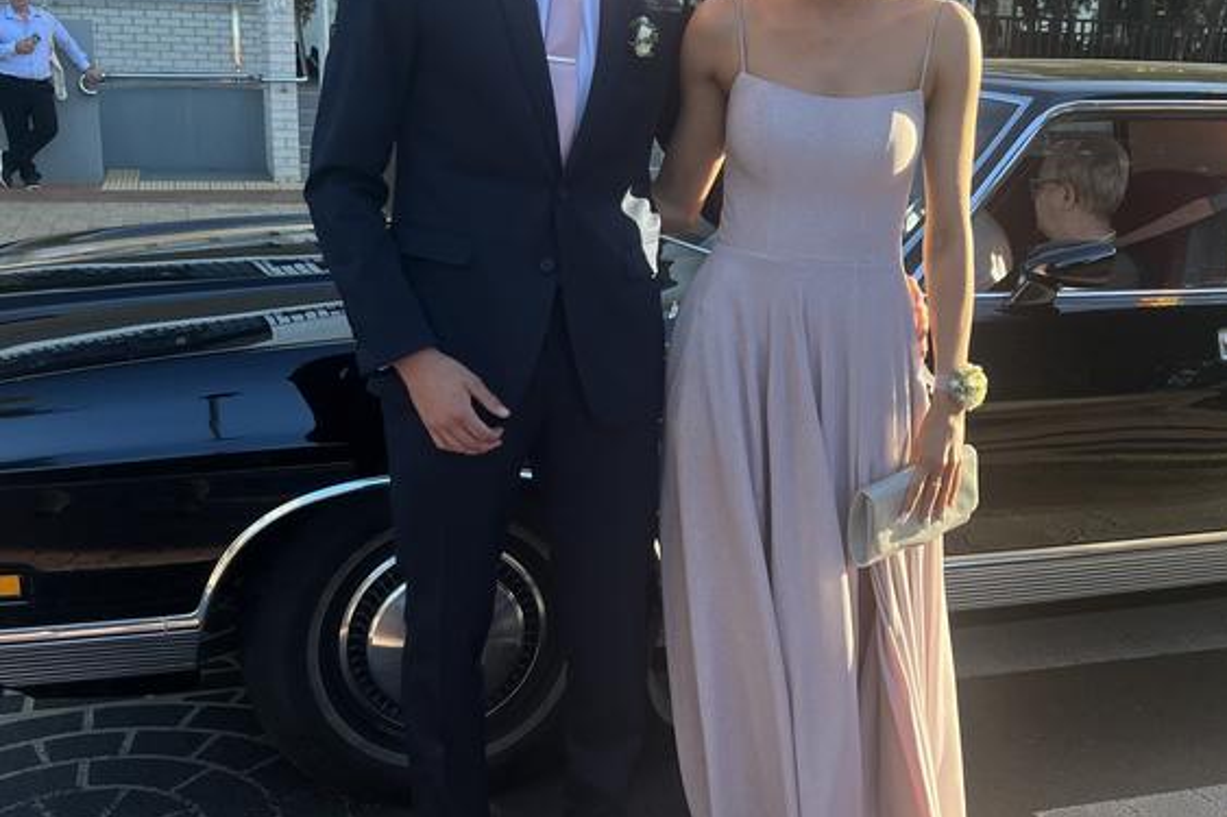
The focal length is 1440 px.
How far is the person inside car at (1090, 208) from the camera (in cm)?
362.3
